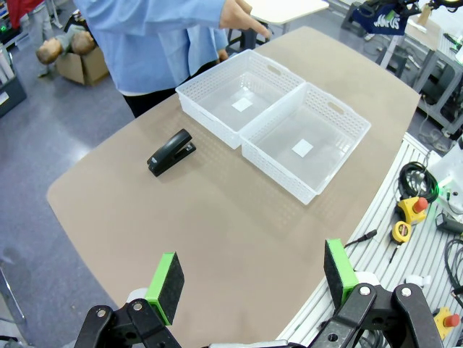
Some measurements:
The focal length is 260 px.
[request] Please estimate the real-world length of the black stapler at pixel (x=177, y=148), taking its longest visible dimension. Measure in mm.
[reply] Somewhere around 117 mm.
